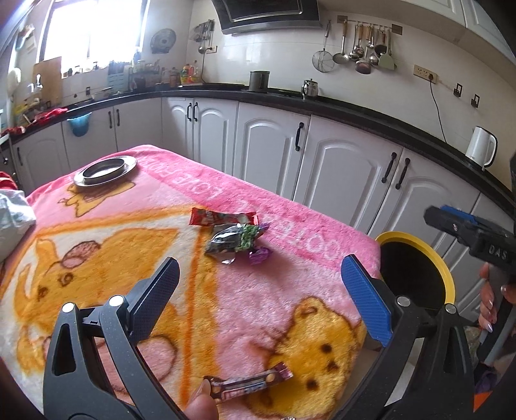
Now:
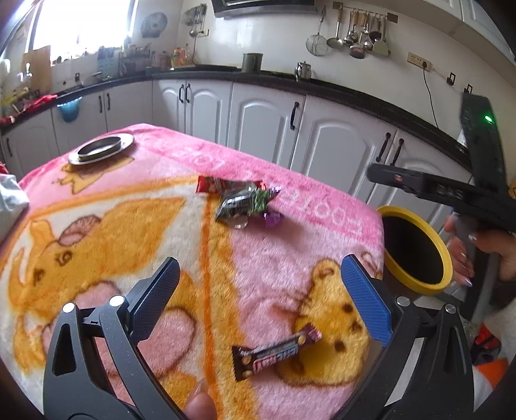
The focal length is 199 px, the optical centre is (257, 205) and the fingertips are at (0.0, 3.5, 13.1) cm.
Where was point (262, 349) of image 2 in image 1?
[231, 382]
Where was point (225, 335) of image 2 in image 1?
[201, 365]
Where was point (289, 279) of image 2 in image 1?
[270, 317]
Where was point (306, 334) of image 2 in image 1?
[276, 372]
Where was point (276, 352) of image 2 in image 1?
[244, 386]
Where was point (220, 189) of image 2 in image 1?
[212, 222]
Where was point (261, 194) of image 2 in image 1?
[248, 231]
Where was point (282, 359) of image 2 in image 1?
[249, 393]
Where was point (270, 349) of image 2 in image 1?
[239, 383]
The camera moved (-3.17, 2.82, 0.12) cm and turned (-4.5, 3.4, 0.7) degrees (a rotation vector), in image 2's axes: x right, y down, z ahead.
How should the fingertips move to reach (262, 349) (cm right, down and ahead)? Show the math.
In image 1: (231, 382)
Lens distortion: too large to triangulate
Estimated depth ≈ 12.8 cm
Right of the camera ≈ 0.4 cm
Down from the camera ≈ 11.4 cm
Offset = (right, down, depth) − fingertips = (0.4, 11.4, 12.8) − (0.0, 3.5, 13.1) = (0.4, 7.9, -0.3) cm
If I closed now, would that point be between the fingertips? no
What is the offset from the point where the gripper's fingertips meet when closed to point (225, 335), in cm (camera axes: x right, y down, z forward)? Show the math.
In image 1: (201, 365)
Lens distortion: too large to triangulate
Estimated depth ≈ 14.6 cm
Right of the camera ≈ -2.9 cm
Down from the camera ≈ 11.4 cm
Offset = (right, down, depth) − fingertips = (-2.9, 11.4, 14.6) − (0.0, 3.5, 13.1) = (-2.9, 7.9, 1.5) cm
If I closed now, would that point be between the fingertips? no
